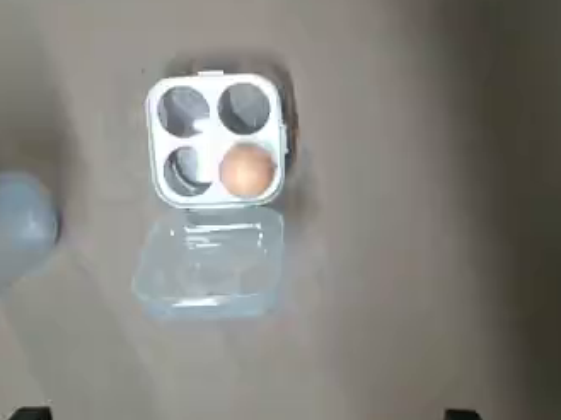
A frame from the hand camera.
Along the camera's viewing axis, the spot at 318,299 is 569 mm out.
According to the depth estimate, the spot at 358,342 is 575 mm from the camera.
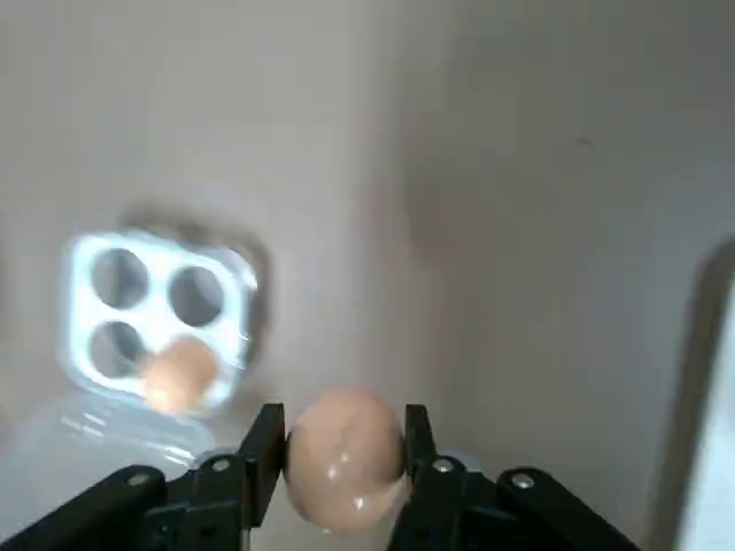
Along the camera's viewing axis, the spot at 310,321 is 292 mm out.
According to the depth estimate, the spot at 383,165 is 264 mm from the camera.
